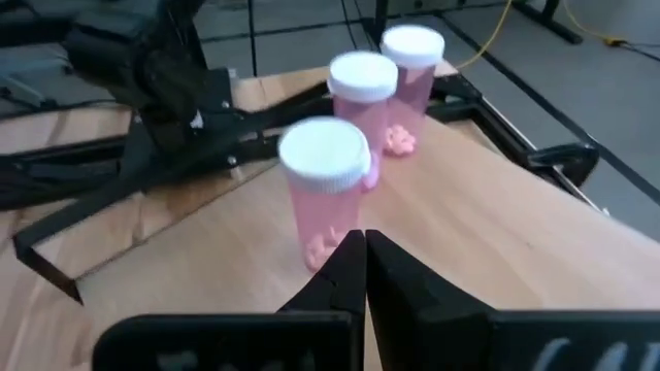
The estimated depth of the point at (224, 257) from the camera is 14.2 cm.
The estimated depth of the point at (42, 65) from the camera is 205.2 cm.
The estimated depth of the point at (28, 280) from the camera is 29.0 cm.
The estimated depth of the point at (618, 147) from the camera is 165.0 cm.
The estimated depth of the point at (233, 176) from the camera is 36.9 cm.
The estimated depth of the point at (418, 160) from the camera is 18.1 cm.
